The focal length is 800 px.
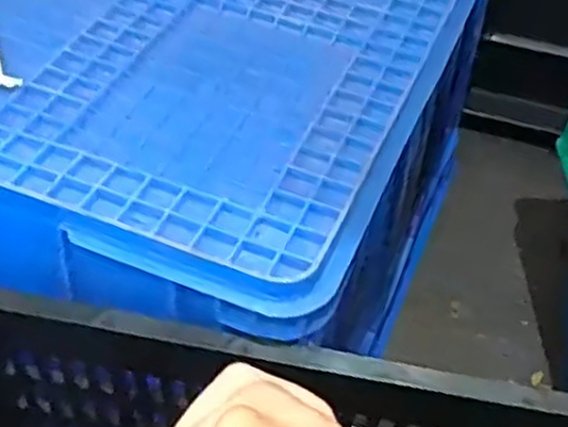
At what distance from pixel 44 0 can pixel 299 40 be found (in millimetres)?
200

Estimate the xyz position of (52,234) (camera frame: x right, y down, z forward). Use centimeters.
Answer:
(-14.4, 1.3, 50.6)

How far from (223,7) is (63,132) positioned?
184 millimetres

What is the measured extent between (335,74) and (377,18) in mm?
79

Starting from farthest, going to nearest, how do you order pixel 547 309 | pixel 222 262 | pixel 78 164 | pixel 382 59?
pixel 547 309 → pixel 382 59 → pixel 78 164 → pixel 222 262

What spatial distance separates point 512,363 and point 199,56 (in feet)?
1.489

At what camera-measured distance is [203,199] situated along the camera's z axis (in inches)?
19.59

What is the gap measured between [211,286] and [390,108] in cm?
18.8

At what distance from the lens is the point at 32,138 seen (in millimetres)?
528

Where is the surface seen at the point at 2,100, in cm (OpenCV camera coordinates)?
(-18.8, -7.6, 54.9)

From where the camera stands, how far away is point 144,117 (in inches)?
21.86

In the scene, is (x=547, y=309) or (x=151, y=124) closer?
(x=151, y=124)

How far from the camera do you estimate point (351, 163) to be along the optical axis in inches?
20.56

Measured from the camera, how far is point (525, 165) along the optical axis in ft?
3.394

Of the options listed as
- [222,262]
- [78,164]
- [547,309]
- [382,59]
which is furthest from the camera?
[547,309]

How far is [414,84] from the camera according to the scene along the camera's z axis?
58.7 centimetres

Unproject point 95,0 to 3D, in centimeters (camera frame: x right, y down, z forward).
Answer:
(-14.7, -16.6, 63.6)

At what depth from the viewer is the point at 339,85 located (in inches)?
22.76

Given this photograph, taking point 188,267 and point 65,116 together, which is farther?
point 65,116

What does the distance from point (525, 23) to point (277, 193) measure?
1.603ft

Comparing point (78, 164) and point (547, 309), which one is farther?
point (547, 309)

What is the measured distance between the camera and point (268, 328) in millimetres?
468

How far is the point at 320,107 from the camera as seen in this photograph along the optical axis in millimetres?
564
